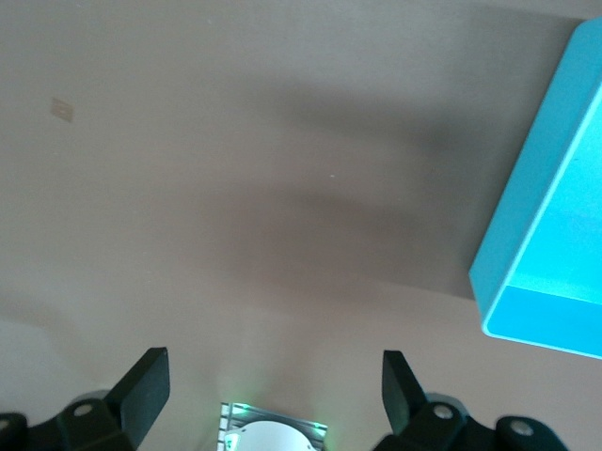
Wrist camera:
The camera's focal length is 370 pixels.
[INFO] the blue box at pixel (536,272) horizontal side vs hand: right
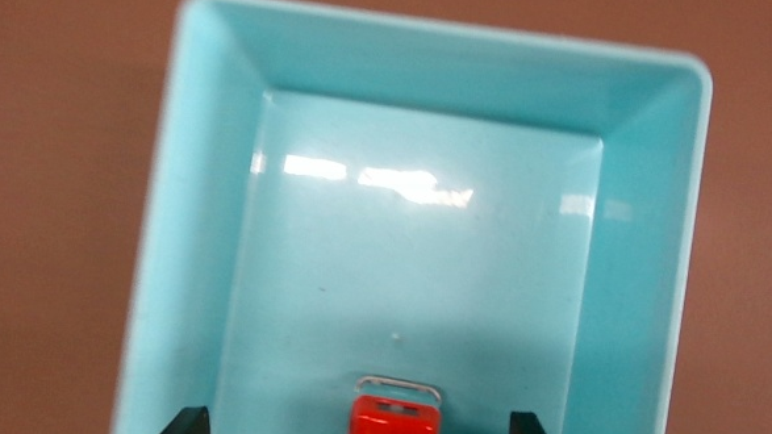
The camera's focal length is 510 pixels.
[INFO] the blue box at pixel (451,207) horizontal side vs hand: right
